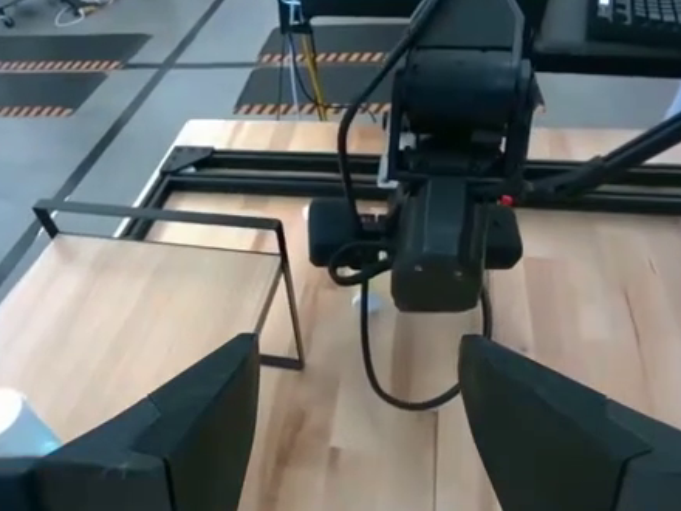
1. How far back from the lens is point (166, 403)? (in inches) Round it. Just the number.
3
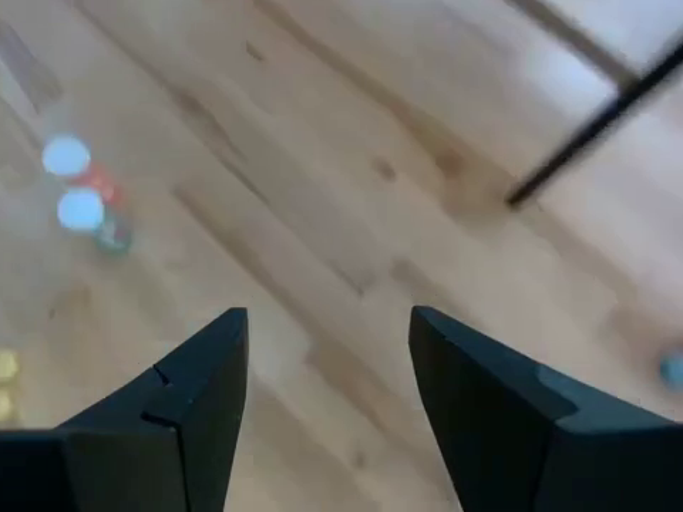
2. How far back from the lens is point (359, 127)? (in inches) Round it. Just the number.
14
